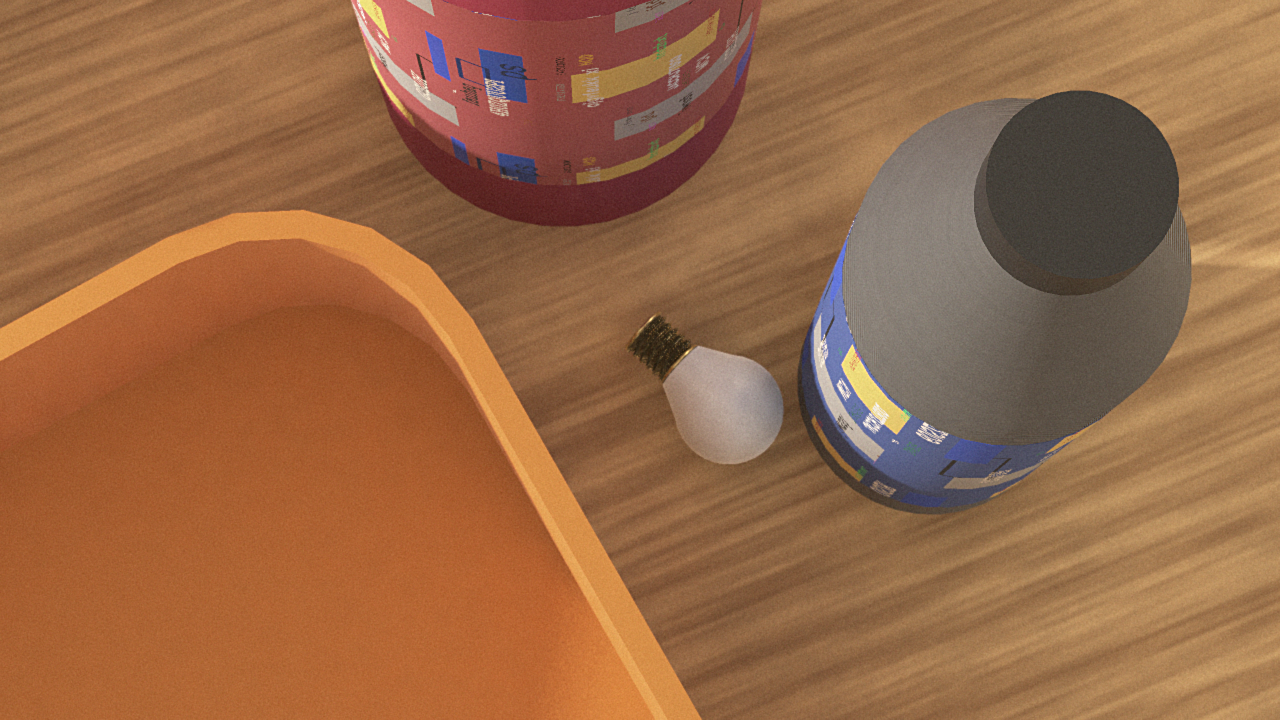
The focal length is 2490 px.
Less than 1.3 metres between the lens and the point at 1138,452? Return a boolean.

true

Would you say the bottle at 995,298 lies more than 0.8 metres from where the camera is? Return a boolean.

false

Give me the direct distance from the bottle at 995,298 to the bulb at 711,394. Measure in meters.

0.145

